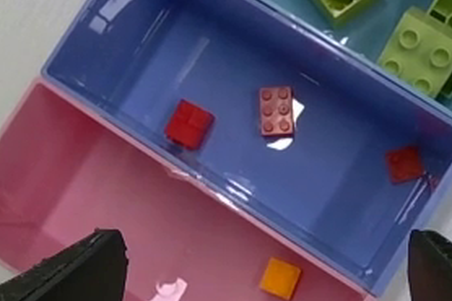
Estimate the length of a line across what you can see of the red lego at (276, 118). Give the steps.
Physical span ≈ 2.4 cm
Edge pixels: (275, 87), (277, 135)
Span in the image = √((277 - 275)² + (135 - 87)²) = 48 px
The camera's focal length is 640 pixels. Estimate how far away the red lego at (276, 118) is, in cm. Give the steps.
Distance = focal length × physical span / span in the image = 640 × 2.4 / 48 = 32.0 cm
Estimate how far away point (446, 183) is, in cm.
24.0
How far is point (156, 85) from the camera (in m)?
0.327
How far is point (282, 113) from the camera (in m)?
0.311
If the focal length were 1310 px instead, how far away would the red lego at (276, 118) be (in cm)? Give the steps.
Distance = focal length × physical span / span in the image = 1310 × 2.4 / 48 = 65.5 cm
